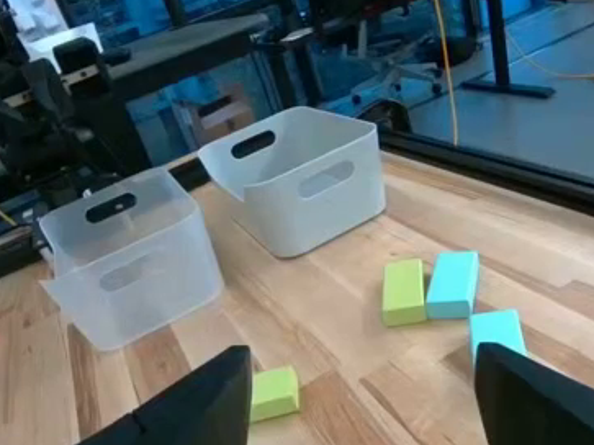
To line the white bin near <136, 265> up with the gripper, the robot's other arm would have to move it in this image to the right.
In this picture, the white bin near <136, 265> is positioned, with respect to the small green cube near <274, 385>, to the left.
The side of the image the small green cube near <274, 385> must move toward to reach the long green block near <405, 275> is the right.
